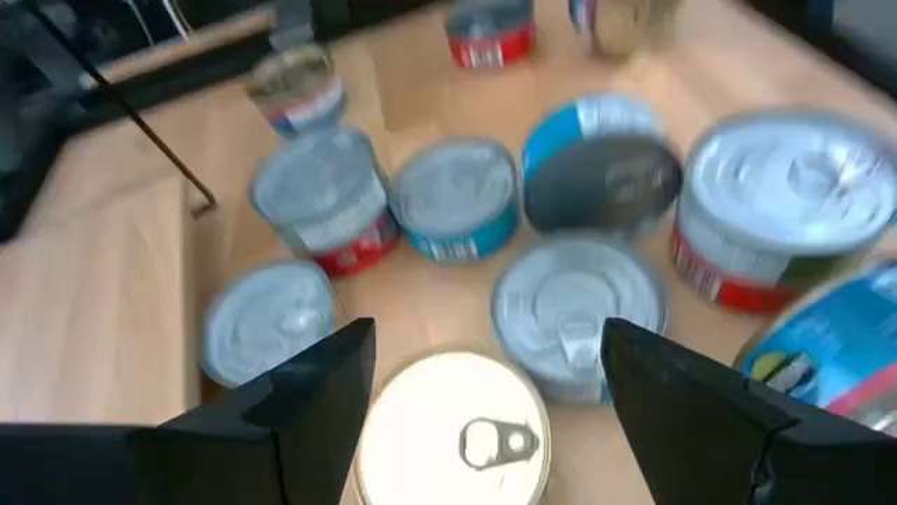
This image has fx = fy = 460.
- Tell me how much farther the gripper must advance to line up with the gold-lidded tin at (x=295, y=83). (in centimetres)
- Estimated 35 cm.
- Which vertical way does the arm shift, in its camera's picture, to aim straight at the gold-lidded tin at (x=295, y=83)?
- Move up in the image.
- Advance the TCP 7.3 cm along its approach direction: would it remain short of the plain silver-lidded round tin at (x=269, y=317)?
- Yep
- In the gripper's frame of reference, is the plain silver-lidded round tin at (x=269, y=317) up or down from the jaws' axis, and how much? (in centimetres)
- The up/down move of the end effector in its own frame that lines it up with the plain silver-lidded round tin at (x=269, y=317) is 7 cm down.
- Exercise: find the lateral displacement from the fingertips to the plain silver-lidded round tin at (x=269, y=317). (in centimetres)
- 12 cm left to line up with the plain silver-lidded round tin at (x=269, y=317).
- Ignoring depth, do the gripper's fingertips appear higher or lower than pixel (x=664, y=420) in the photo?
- The gripper's fingertips are higher in the photo.
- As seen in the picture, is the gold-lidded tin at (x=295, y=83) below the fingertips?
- Nope.
